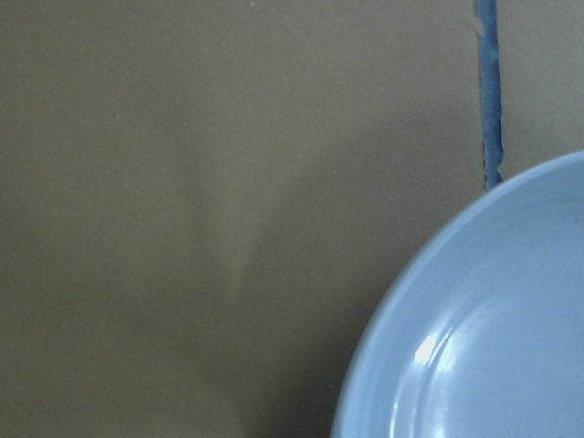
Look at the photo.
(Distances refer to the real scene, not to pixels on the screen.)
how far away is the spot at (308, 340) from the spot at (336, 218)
about 0.045m
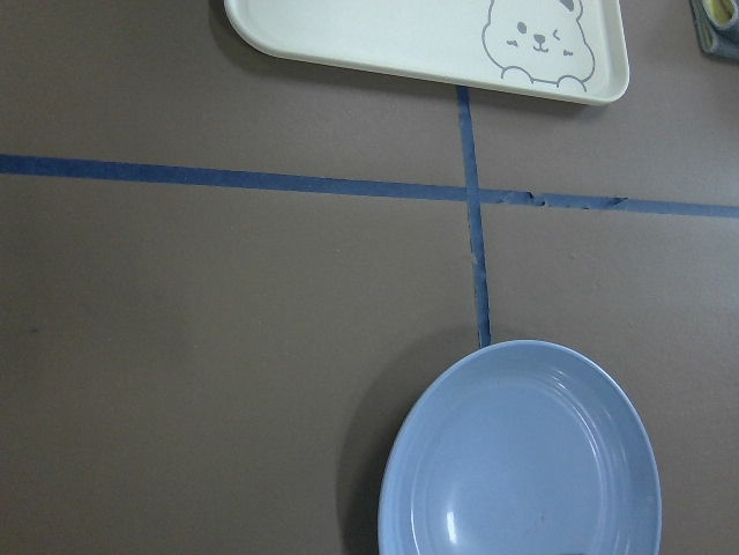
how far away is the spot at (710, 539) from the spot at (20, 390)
about 0.459m
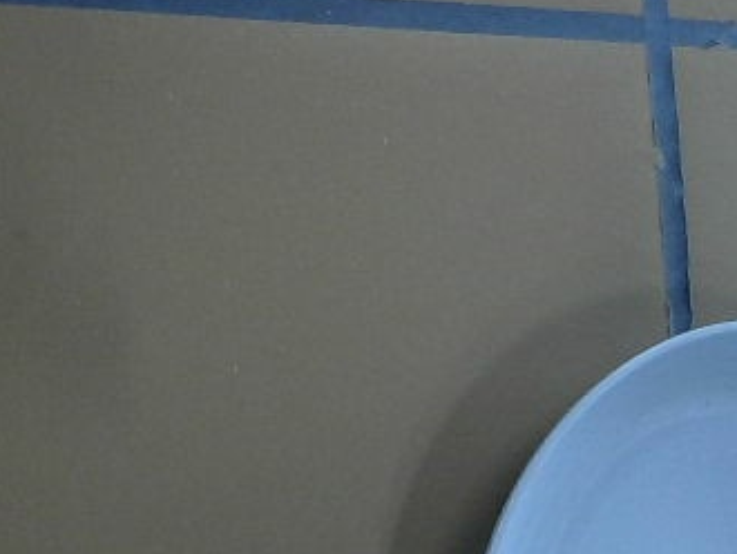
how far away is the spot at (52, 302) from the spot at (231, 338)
about 0.047m
